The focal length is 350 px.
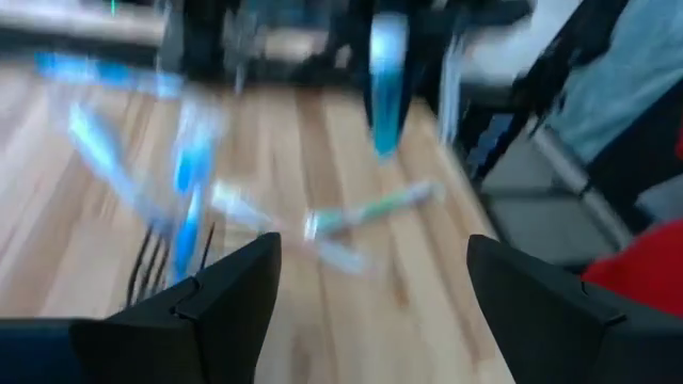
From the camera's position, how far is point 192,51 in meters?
0.479

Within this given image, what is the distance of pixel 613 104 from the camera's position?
1.901 meters

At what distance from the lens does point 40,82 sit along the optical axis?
0.431 meters

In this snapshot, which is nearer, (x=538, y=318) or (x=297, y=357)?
(x=538, y=318)

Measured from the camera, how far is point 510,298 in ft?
0.273

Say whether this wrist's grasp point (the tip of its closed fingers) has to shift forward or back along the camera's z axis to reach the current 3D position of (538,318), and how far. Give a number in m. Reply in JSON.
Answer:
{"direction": "back", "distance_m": 0.036}

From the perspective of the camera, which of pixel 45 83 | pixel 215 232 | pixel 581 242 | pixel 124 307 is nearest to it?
pixel 124 307

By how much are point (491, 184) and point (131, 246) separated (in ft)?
6.086

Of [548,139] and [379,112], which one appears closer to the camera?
[379,112]

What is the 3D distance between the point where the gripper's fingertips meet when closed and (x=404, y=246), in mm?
282

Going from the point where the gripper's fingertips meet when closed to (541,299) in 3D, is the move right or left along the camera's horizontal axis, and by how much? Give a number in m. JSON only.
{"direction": "right", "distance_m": 0.032}

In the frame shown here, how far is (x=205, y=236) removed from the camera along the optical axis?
33.9 cm

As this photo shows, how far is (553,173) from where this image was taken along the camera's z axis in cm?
208.9

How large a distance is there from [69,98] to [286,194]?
299mm

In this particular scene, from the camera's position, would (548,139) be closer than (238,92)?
No

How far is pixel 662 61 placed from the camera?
5.561ft

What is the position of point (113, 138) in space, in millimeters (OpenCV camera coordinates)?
(-266, -66, 397)

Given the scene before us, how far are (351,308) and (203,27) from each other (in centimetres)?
40.8

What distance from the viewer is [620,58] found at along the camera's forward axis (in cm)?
186.6

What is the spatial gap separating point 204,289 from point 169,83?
0.494 m

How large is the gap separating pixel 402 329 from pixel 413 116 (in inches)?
14.19

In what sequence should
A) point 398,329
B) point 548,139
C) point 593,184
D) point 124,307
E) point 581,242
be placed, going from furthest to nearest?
point 548,139, point 593,184, point 581,242, point 398,329, point 124,307

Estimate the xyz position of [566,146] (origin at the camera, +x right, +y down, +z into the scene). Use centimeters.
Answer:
(140.2, -30.4, 216.2)

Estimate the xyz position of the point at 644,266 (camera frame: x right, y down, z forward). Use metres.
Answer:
(0.521, 0.124, 0.593)

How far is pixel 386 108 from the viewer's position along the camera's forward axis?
9.53 inches

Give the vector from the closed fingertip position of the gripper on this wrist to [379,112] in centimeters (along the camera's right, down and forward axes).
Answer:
(1.5, -7.6, 13.2)

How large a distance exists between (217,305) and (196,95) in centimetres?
48.3
